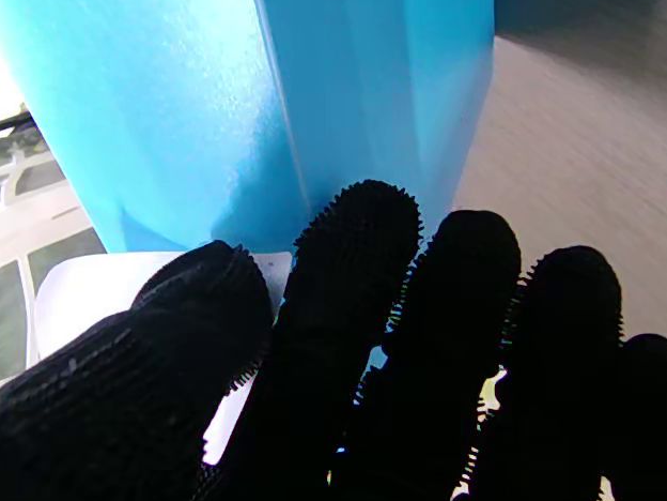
Question: How much farther off is the spot at pixel [648, 208] than the spot at pixel [94, 457]? [inches] Answer in a sentence.
Answer: The range offset of the spot at pixel [648, 208] beyond the spot at pixel [94, 457] is 9.3 inches.

Question: How far from the spot at pixel [660, 210] is the spot at pixel [94, 457]? [inches] Answer in a sentence.
Answer: Measured in 3D, the distance from the spot at pixel [94, 457] to the spot at pixel [660, 210] is 11.8 inches.

Question: Does the spot at pixel [212, 339] or the spot at pixel [613, 9] sit farther from the camera? Answer in a sentence.
Answer: Comparing how far the spot at pixel [212, 339] and the spot at pixel [613, 9] are from the camera, the farther is the spot at pixel [613, 9].

Question: What is the depth value of the spot at pixel [84, 384]? [inches] Answer in a sentence.
Answer: From the viewpoint of this photo, the spot at pixel [84, 384] is 2.6 inches away.

